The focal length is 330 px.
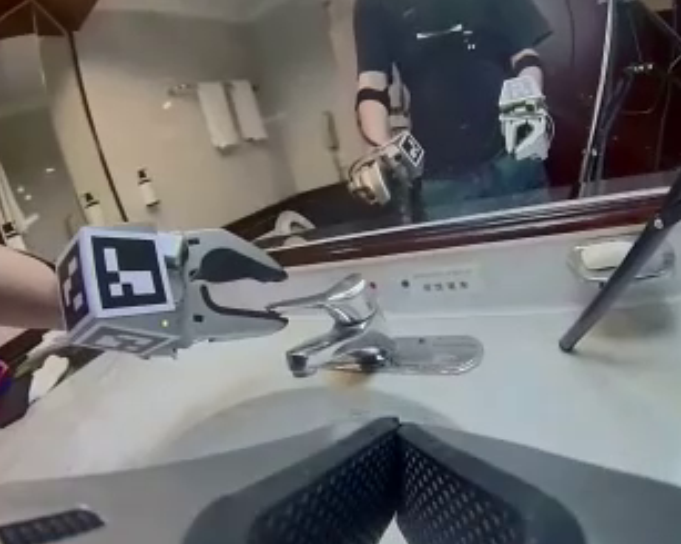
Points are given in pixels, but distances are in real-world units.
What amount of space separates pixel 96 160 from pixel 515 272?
162.9 centimetres

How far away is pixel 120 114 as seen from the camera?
4.389ft

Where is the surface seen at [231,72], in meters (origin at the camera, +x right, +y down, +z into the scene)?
(-0.667, -1.141, 1.766)

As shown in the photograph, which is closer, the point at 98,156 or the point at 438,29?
the point at 438,29

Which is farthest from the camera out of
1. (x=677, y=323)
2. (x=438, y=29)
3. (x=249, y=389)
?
(x=438, y=29)

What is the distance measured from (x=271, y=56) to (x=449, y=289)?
204.6cm

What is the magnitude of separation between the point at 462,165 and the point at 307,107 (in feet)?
4.394

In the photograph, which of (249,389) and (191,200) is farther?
(191,200)

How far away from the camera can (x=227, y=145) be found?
5.646ft

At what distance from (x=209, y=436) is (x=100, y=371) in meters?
0.504

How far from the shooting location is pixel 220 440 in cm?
37.8

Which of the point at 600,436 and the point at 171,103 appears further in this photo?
the point at 171,103

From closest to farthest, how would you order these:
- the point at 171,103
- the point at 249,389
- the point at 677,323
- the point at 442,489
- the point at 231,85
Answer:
the point at 442,489, the point at 677,323, the point at 249,389, the point at 171,103, the point at 231,85

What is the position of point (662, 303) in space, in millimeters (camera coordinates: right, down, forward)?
(366, 43, 281)

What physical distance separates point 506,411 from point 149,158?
5.579 ft

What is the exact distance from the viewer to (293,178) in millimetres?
2160

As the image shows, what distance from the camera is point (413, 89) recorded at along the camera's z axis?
864 millimetres

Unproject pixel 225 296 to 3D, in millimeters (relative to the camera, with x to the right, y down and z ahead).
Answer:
(-242, 52, 703)

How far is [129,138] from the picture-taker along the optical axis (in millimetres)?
1376

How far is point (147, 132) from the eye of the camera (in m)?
1.437

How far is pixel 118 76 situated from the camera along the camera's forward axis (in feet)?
4.294

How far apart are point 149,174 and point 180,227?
288mm

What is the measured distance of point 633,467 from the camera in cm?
16.7
